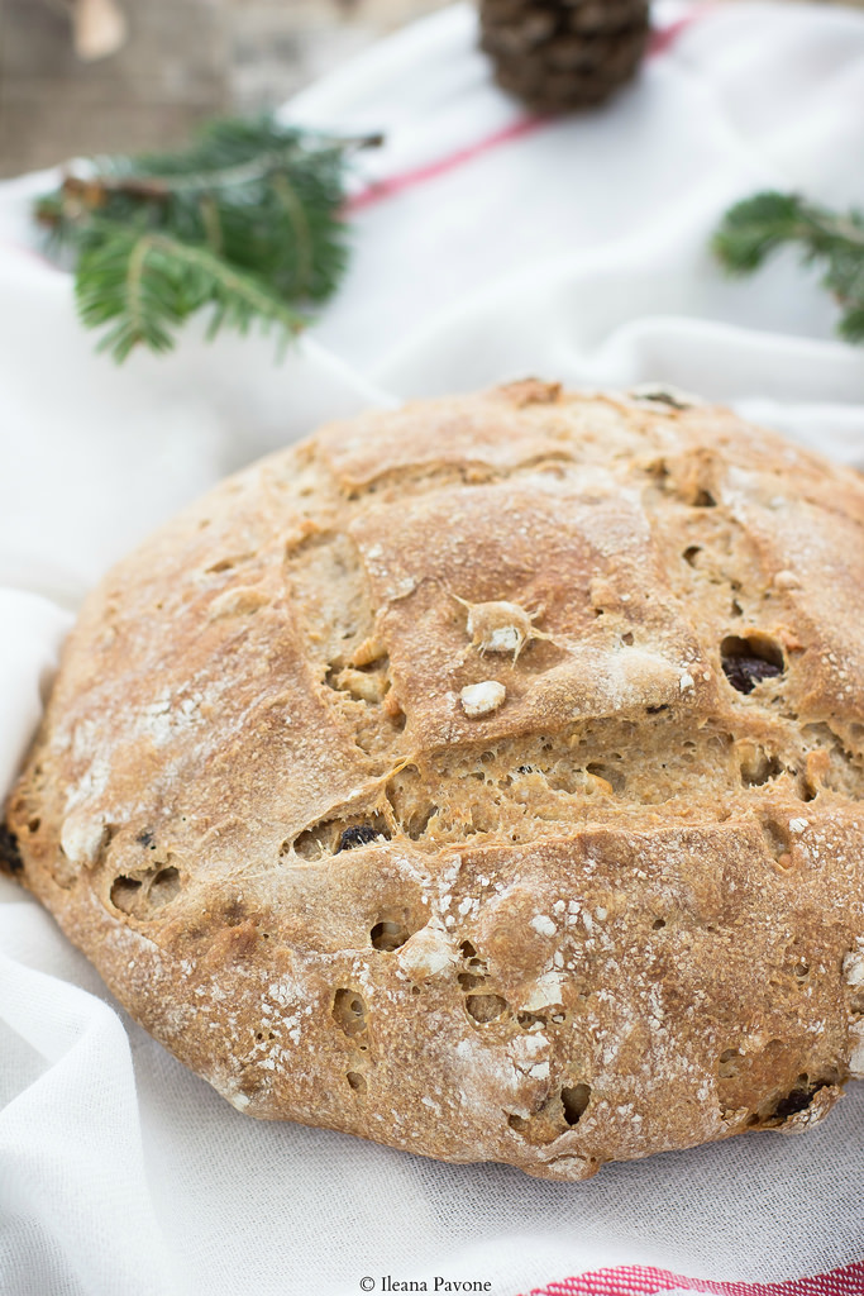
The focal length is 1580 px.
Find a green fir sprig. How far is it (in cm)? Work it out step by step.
Position in the image: (206, 233)
Edge pixels: (76, 265), (343, 200)
Size in the image = sqrt((343 - 76)**2 + (265 - 200)**2) = 275 px
Real size ~ 9.5 cm
Depth = focal length * real size / size in the image = 1580 * 9.5 / 275 = 54.6 cm
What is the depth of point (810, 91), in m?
0.59
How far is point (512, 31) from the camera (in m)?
0.57
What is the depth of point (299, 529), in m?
0.43
